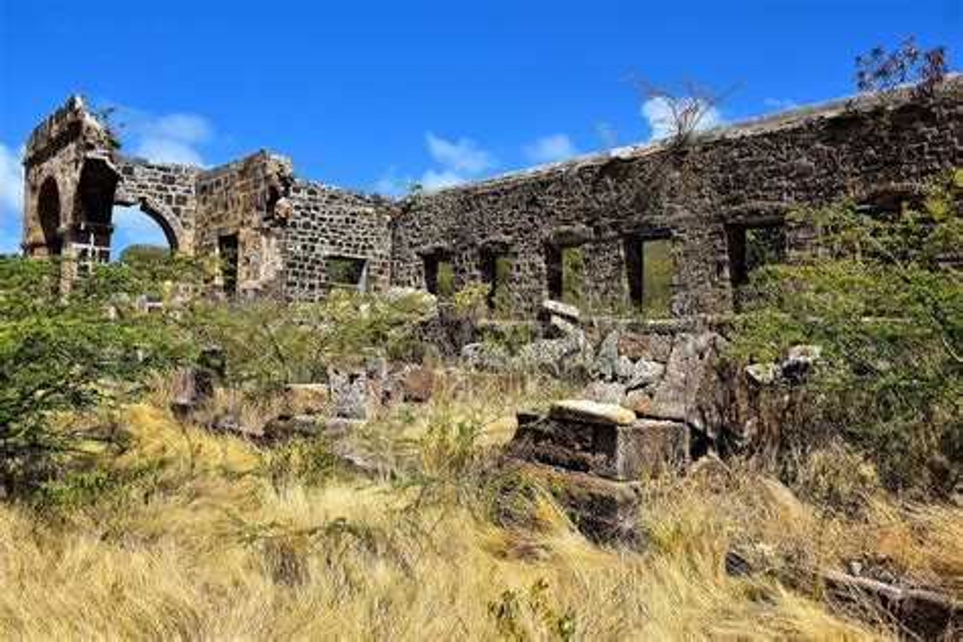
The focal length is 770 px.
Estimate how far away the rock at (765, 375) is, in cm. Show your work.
Edges: (745, 372), (781, 372)
Physical size ≈ 27.3 cm
Size in the image = 781 - 745 = 36 px
Distance = focal length · physical size / size in the image = 770 · 27.3 / 36 = 583.9 cm
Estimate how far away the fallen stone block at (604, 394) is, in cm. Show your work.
Edges: (583, 390), (626, 395)
Physical size ≈ 32.4 cm
Size in the image = √((626 - 583)² + (395 - 390)²) = 43 px
Distance = focal length · physical size / size in the image = 770 · 32.4 / 43 = 580.2 cm
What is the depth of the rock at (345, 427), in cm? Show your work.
Edges: (325, 425), (365, 425)
Physical size ≈ 32.7 cm
Size in the image = 365 - 325 = 40 px
Distance = focal length · physical size / size in the image = 770 · 32.7 / 40 = 629.5 cm
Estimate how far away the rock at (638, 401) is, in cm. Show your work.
Edges: (625, 395), (649, 410)
Physical size ≈ 19.5 cm
Size in the image = √((649 - 625)² + (410 - 395)²) = 28 px
Distance = focal length · physical size / size in the image = 770 · 19.5 / 28 = 536.2 cm
